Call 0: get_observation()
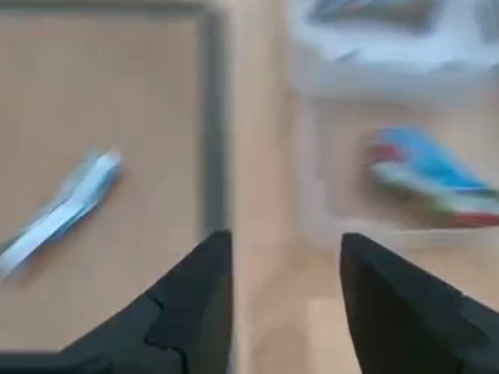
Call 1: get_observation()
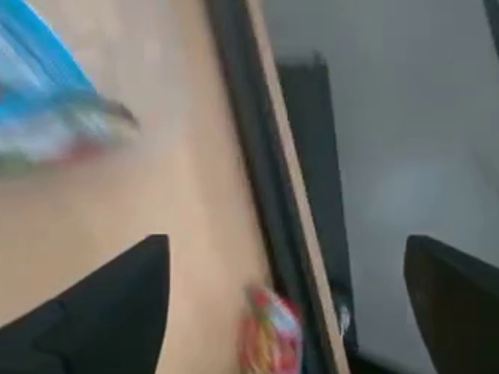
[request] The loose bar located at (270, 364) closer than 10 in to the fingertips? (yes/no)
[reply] yes
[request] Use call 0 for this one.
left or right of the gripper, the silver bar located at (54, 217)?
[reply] left
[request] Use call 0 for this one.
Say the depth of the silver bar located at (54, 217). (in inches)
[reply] 15.2 in
